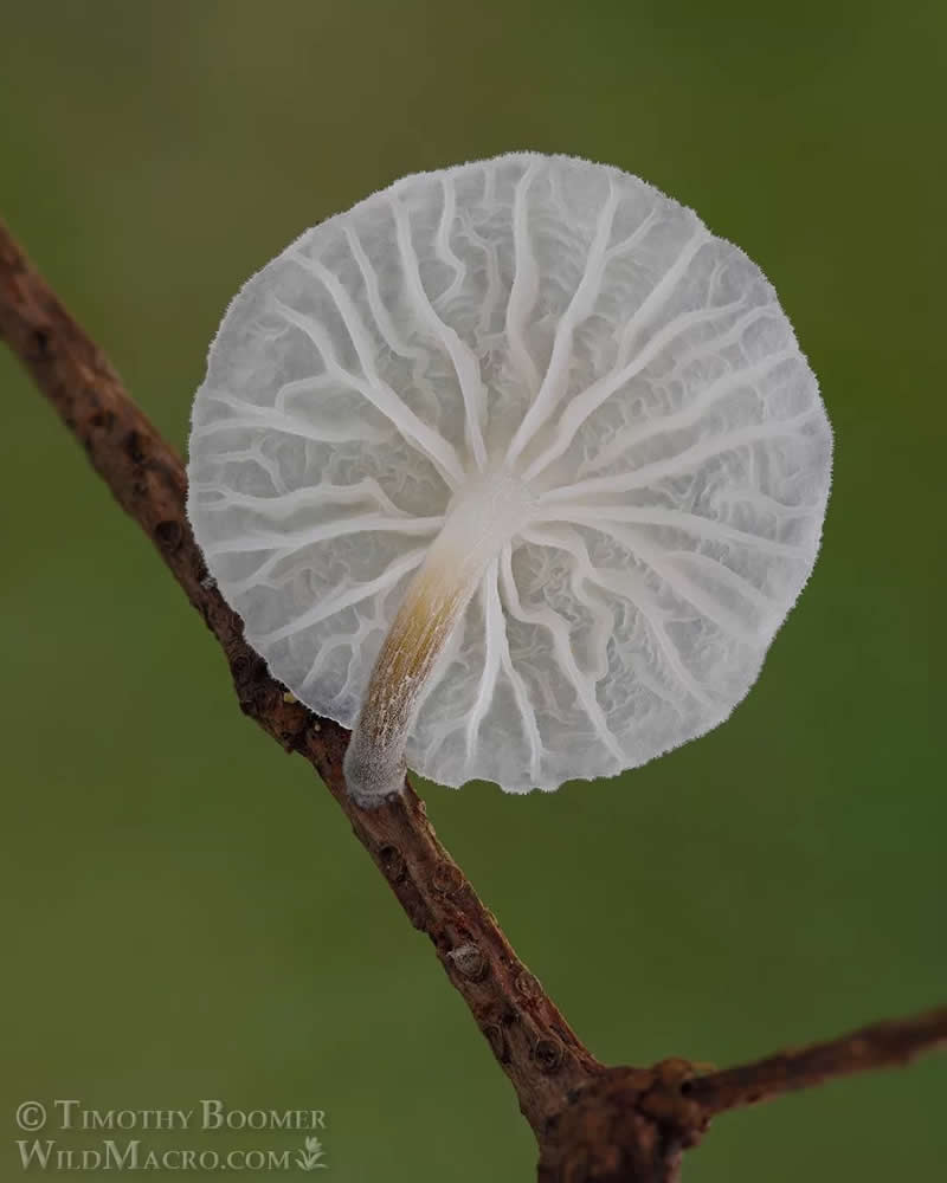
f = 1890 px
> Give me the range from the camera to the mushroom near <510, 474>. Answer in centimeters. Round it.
3 cm.
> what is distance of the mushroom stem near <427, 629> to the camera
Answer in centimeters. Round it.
3 cm.
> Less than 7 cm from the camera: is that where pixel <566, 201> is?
Yes.
